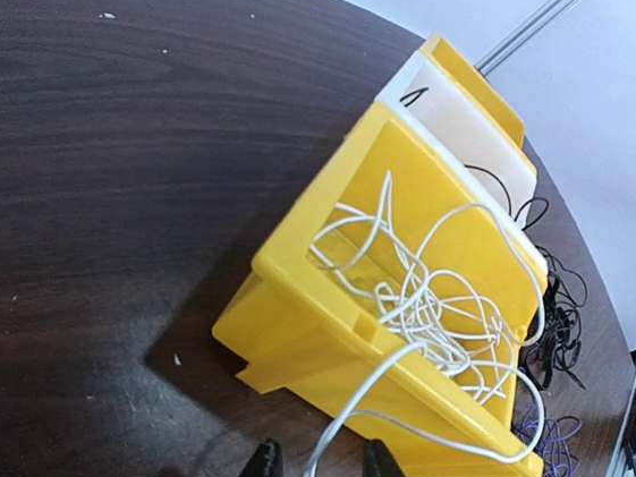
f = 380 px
Need the farther of the point at (5, 163) and the point at (43, 15) from the camera. the point at (43, 15)
what's the real distance the point at (106, 373) to the point at (61, 366)
(Unit: cm) 1.8 cm
Depth-wise, which is further back, the point at (61, 366) or the point at (118, 320)? the point at (118, 320)
How far into the scene is the point at (596, 193), counting from the camera? (Unit: cm) 62.5 cm
Find out if the point at (265, 301) is farther than 5 cm from the camera yes
